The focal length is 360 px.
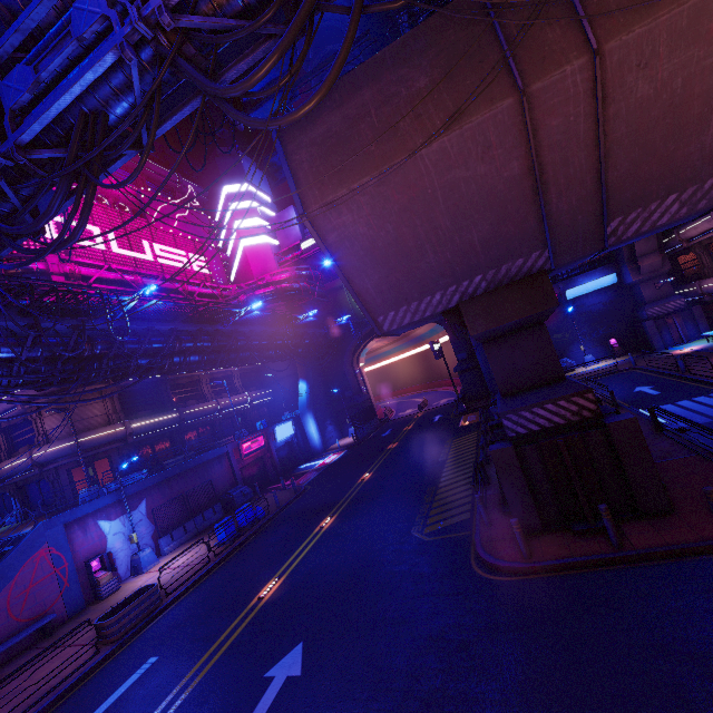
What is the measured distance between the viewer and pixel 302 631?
33.8 feet

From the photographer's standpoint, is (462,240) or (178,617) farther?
(178,617)

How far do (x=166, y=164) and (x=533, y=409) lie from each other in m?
61.0

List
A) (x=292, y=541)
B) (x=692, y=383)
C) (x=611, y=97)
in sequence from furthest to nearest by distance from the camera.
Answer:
(x=692, y=383)
(x=292, y=541)
(x=611, y=97)

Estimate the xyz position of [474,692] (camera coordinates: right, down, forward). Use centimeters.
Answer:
(223, 638, 677)

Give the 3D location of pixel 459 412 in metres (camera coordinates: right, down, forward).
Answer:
(9.92, 5.41, 34.31)

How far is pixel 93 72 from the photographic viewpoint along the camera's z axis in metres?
7.48

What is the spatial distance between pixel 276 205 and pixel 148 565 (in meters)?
51.2

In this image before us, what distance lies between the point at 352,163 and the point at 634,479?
11447 millimetres

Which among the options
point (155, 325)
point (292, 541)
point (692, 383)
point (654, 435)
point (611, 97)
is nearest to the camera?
point (611, 97)

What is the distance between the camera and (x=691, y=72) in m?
7.48

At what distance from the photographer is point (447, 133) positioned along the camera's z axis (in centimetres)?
834

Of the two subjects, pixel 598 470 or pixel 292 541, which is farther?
pixel 292 541

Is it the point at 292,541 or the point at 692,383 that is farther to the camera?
the point at 692,383

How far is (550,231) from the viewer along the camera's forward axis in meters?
9.95

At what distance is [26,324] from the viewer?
13.2m

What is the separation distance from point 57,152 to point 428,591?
594 inches

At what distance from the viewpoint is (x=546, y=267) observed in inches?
424

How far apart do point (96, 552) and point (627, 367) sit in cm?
3835

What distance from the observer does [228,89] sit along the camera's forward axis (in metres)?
7.06

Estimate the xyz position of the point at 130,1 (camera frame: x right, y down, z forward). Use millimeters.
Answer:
(-5035, -7920, 7957)

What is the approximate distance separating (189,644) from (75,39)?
16643 millimetres

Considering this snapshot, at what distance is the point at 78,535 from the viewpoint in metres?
18.3
